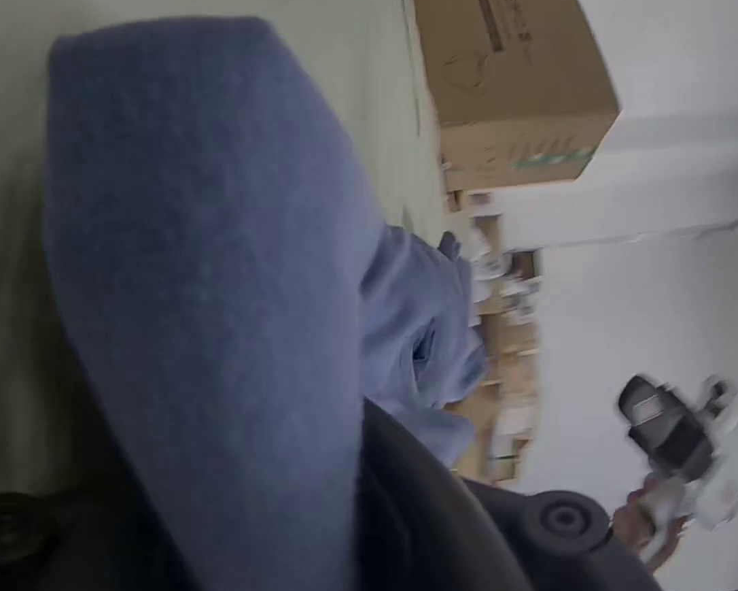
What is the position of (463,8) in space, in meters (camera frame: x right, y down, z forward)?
(0.308, -0.758, 0.857)

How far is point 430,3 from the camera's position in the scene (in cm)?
88.5

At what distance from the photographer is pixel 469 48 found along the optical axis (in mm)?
855

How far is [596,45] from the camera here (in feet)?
2.46

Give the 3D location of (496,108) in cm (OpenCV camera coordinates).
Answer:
(32.7, -42.6, 83.8)

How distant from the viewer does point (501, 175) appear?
1194 mm

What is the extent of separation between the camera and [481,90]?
84.8cm

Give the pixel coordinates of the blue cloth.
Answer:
(206, 285)

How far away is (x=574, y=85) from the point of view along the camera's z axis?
0.77 m

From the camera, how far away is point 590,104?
30.08 inches

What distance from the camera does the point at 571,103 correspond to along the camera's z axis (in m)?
0.78
